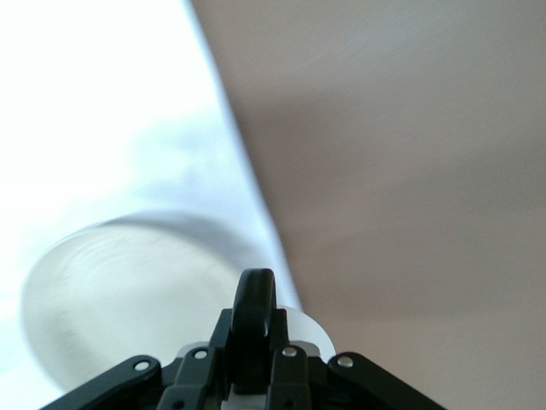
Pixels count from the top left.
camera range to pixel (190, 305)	11.9 in
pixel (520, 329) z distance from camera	11.3 in
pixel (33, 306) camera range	12.1 in
